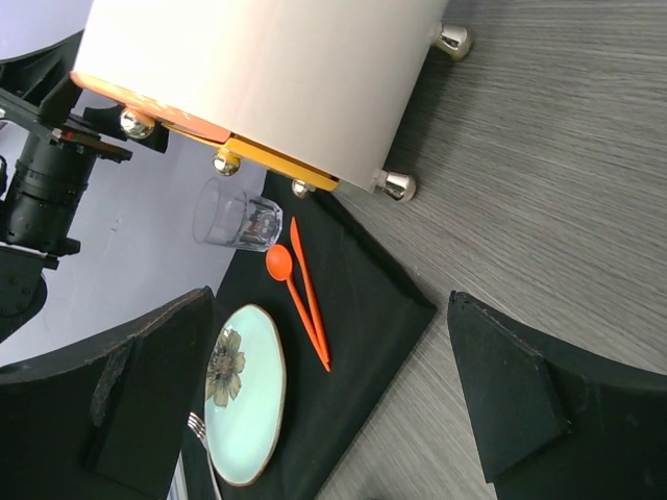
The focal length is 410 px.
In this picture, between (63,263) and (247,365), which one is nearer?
(247,365)

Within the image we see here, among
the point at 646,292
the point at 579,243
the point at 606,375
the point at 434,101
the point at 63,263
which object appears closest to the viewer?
the point at 606,375

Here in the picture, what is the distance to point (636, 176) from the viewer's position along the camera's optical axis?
0.713 feet

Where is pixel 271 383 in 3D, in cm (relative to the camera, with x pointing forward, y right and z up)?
(43.5, -6.8, -14.3)

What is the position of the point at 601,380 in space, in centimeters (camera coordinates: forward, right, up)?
(6.7, 4.4, -2.2)

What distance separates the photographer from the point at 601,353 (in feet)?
0.701

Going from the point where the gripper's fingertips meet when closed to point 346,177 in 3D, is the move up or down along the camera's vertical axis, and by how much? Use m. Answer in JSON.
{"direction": "up", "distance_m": 0.068}

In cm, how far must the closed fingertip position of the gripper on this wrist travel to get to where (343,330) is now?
22.7

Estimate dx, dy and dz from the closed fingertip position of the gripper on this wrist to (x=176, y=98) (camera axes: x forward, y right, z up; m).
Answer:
(0.075, -0.085, 0.102)

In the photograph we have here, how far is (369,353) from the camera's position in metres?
0.331

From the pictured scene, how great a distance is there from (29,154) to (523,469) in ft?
1.411

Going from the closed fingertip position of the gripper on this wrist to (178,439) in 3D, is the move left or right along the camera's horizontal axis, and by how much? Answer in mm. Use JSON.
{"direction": "left", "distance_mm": 43}

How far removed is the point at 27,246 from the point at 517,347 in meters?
0.425

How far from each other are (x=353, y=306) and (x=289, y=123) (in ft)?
0.582

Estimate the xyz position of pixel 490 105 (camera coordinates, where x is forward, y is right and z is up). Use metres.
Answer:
(0.303, 0.116, 0.108)

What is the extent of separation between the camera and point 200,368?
137mm

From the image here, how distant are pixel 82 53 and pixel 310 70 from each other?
13.4cm

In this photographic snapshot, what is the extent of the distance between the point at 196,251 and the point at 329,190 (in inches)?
15.06

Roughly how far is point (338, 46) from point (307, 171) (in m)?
0.079

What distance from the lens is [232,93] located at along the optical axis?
22.8cm

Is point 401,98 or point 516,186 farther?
point 401,98

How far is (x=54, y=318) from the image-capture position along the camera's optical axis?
22.38 inches

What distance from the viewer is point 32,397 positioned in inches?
2.44

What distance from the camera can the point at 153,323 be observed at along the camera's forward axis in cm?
10.5

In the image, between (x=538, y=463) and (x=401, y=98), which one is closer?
(x=538, y=463)

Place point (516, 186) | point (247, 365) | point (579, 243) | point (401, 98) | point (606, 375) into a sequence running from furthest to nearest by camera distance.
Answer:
point (247, 365) > point (401, 98) > point (516, 186) > point (579, 243) > point (606, 375)

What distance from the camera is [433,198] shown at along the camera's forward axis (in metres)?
0.330
